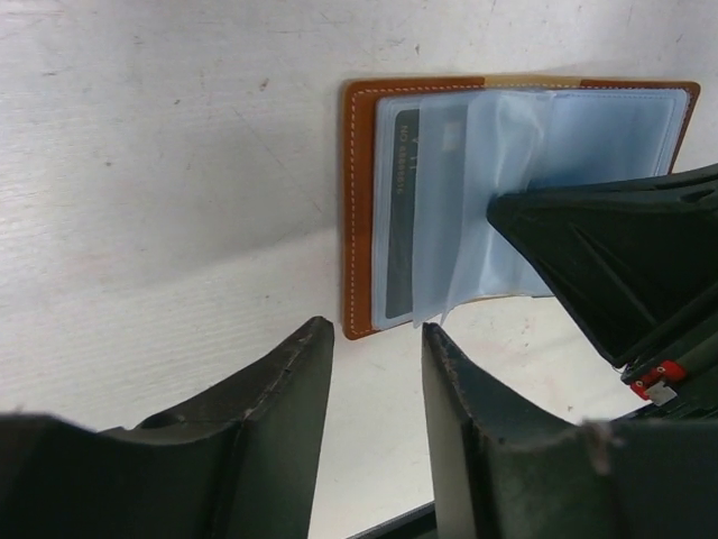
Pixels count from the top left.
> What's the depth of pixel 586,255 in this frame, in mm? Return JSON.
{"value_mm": 178}
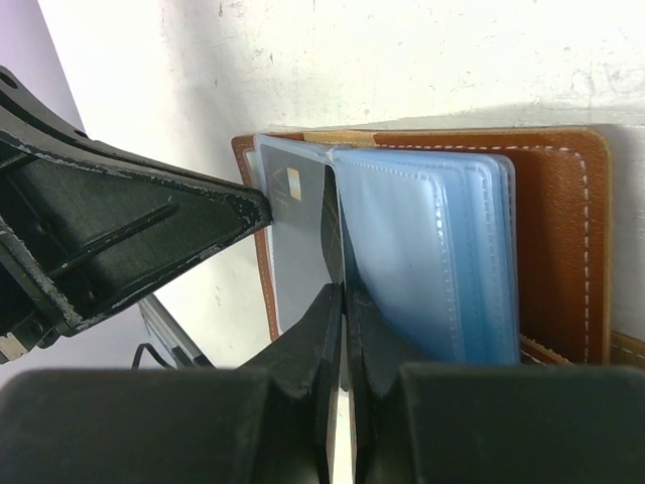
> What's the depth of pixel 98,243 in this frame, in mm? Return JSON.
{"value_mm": 168}
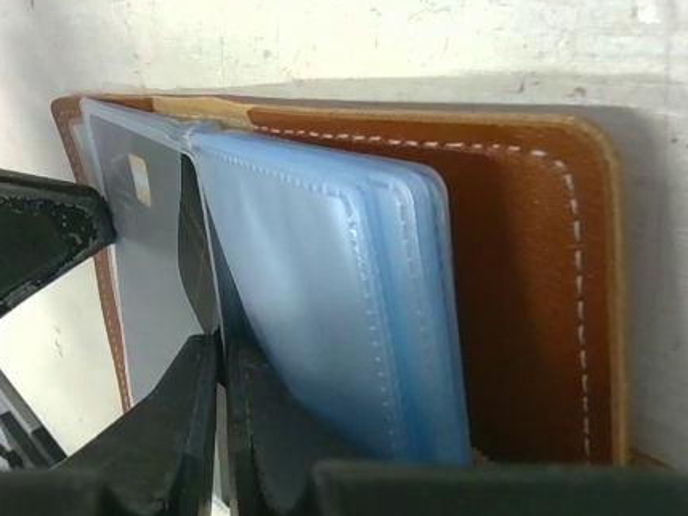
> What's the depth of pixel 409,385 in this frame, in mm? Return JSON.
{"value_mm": 93}
